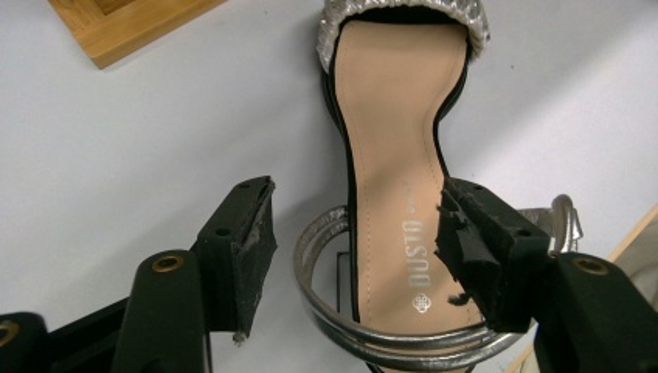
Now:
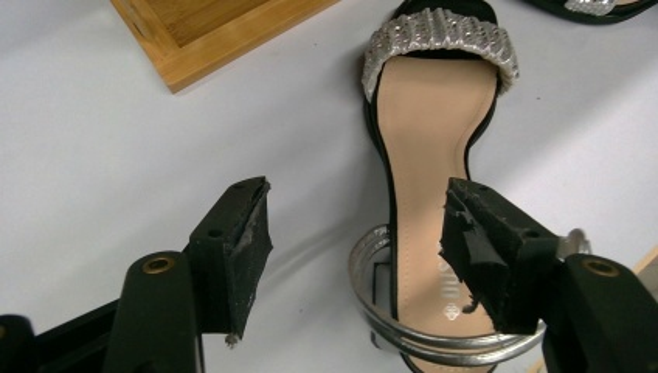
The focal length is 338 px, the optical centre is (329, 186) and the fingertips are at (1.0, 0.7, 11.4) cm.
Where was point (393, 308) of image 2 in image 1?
[354, 304]
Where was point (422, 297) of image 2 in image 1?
[387, 288]
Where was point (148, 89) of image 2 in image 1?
[68, 64]
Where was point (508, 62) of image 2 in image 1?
[477, 21]
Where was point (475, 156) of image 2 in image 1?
[445, 130]
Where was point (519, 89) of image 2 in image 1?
[491, 55]
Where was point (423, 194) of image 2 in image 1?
[386, 170]
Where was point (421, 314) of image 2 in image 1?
[386, 309]
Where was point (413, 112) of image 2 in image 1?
[375, 83]
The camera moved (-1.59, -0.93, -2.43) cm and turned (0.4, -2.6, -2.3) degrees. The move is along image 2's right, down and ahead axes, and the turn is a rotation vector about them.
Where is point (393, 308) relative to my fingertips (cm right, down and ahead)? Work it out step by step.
Match in image 1: (354, 304)
Lens distortion: small
With the camera's turn undone = (354, 304) rotated by (-0.4, 2.6, 2.3) degrees = (365, 308)
Parallax in x = 365 - 393 = -28 px
Pixels from centre = 365 - 329 = 36 px
Depth = (focal length · move right - pixels from centre · move ahead) / parallax = (338 · (-1.59) - 36 · (-2.43)) / (-28) = (-537.42 - (-87.48)) / (-28) = -449.94 / (-28) = 16.1 cm
Right of the camera = (x - centre x) · depth / focal length = (393 - 329) · 16.1 / 338 = 3.0 cm
Down from the camera = (y - centre y) · depth / focal length = (308 - 186) · 16.1 / 338 = 5.8 cm
From the fingertips = (right, down, depth) - fingertips = (3.0, 5.8, 16.1) - (1.0, 0.7, 11.4) = (2.0, 5.1, 4.7) cm
Is that point where the fingertips would close? no
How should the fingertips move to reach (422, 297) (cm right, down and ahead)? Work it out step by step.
Match in image 1: (387, 288)
Lens distortion: small
With the camera's turn undone = (387, 288) rotated by (-0.4, 2.6, 2.3) degrees = (399, 294)
Parallax in x = 399 - 422 = -23 px
Pixels from centre = 399 - 329 = 70 px
Depth = (focal length · move right - pixels from centre · move ahead) / parallax = (338 · (-1.59) - 70 · (-2.43)) / (-23) = (-537.42 - (-170.1)) / (-23) = -367.32 / (-23) = 16.0 cm
Right of the camera = (x - centre x) · depth / focal length = (422 - 329) · 16.0 / 338 = 4.4 cm
Down from the camera = (y - centre y) · depth / focal length = (297 - 186) · 16.0 / 338 = 5.3 cm
From the fingertips = (right, down, depth) - fingertips = (4.4, 5.3, 16.0) - (1.0, 0.7, 11.4) = (3.4, 4.6, 4.6) cm
Is that point where the fingertips would close? no
